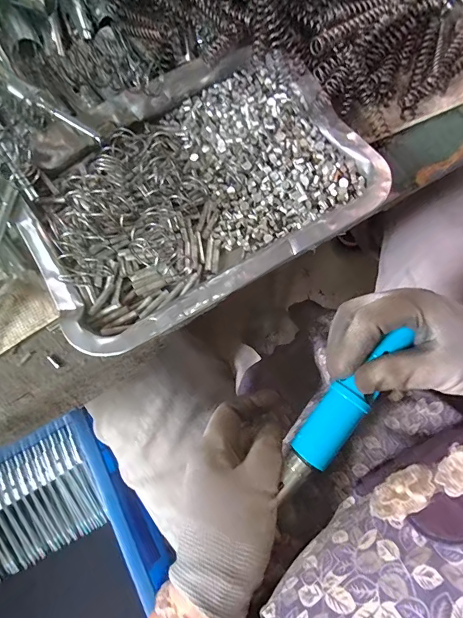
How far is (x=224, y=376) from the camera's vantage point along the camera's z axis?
439 millimetres

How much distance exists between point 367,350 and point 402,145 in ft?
0.579

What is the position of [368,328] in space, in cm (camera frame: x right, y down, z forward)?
(9.3, 1.3, 25.7)

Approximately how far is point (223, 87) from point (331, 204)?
136 millimetres

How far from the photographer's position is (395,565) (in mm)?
190

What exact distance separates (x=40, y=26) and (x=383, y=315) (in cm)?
36.8

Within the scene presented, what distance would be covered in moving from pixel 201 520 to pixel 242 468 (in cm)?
4.1

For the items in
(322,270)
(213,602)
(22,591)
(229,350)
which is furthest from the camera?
(322,270)

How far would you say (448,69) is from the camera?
0.307 metres

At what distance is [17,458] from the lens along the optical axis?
0.491 metres

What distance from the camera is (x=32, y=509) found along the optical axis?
0.489 m

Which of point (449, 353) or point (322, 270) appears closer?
point (449, 353)

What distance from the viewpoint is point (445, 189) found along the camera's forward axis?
40.7 cm

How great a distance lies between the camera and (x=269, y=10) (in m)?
0.287

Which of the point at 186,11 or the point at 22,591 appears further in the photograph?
the point at 22,591

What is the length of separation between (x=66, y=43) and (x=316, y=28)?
0.213m

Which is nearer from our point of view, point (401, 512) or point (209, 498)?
point (401, 512)

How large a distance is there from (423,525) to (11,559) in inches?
20.45

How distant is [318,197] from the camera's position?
11.20 inches

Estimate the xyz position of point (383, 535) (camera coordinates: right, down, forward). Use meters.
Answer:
(0.082, 0.122, 0.206)

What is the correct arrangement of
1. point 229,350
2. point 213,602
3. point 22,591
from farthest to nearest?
1. point 229,350
2. point 22,591
3. point 213,602

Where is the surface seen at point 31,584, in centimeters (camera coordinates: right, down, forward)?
(-29.2, 40.3, 55.6)

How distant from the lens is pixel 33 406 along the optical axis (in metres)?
0.283
